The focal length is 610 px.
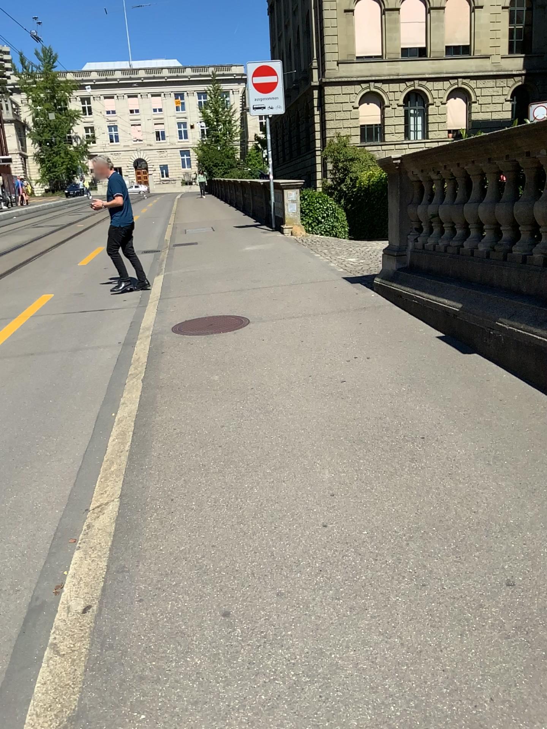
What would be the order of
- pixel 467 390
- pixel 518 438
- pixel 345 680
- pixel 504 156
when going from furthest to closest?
pixel 504 156
pixel 467 390
pixel 518 438
pixel 345 680

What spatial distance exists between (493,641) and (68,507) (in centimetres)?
193

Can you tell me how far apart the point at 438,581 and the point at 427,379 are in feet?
6.40

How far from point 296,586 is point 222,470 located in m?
0.94

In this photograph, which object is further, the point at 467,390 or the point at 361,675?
the point at 467,390

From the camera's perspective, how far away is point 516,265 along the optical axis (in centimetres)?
413

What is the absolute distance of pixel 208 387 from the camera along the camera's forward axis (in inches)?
157

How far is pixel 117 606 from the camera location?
205 centimetres

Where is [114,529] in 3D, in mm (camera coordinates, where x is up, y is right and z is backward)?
(-693, -665, -2510)

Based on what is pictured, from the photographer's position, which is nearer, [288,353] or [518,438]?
[518,438]

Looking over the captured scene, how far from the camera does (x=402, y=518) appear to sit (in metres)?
2.39

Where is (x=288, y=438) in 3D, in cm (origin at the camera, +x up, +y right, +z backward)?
(-40, 7, -317)

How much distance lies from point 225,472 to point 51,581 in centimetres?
89

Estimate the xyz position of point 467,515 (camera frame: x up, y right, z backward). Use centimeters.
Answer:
(-60, 75, -237)

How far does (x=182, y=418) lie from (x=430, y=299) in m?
2.41

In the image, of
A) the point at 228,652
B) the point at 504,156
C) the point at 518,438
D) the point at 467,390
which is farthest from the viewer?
the point at 504,156

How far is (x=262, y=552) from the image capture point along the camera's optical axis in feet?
7.40

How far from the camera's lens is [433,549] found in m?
2.19

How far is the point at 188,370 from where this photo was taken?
14.2 feet

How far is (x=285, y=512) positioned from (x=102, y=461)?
1.14 meters

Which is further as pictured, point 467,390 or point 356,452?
point 467,390

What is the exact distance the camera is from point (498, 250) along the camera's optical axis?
4.34 metres

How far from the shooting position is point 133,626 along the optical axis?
195 cm
